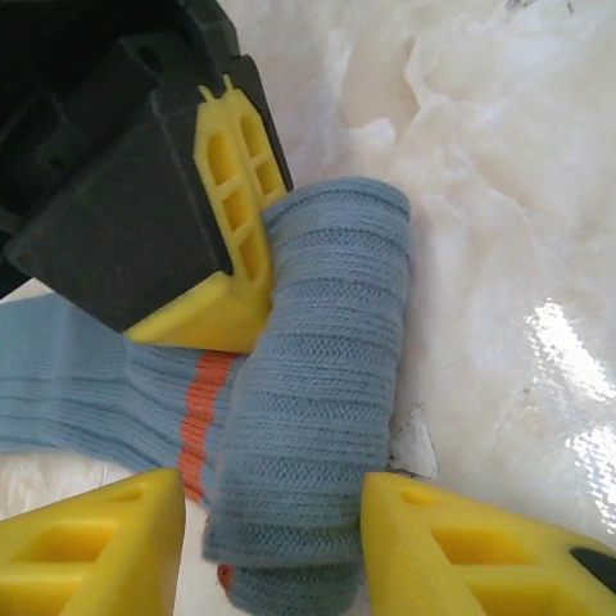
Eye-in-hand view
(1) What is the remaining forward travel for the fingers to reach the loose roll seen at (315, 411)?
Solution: About 1.3cm, forward only.
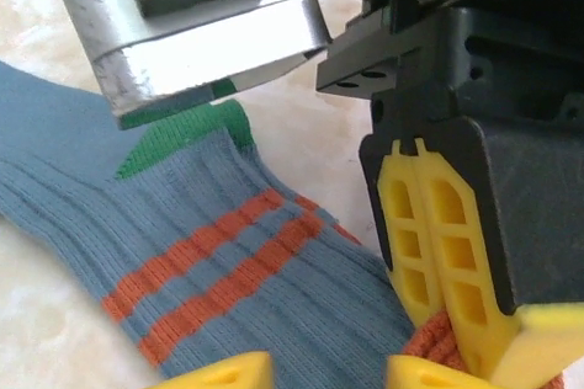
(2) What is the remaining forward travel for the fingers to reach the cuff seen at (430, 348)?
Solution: About 2.0cm, forward only.
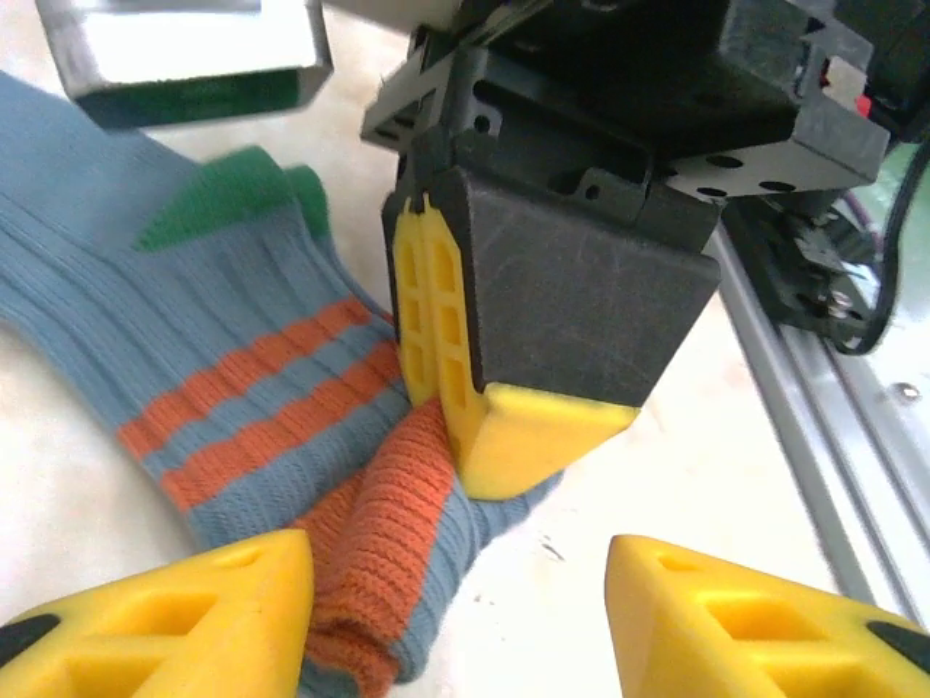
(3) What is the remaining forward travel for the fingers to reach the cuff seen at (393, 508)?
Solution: About 1.8cm, forward only.
